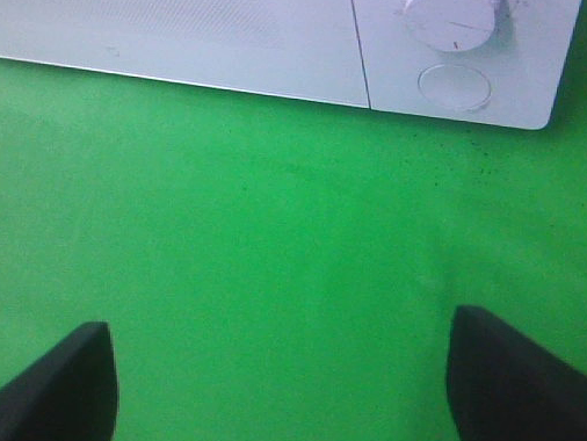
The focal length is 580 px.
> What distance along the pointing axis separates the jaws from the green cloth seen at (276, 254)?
about 0.195m
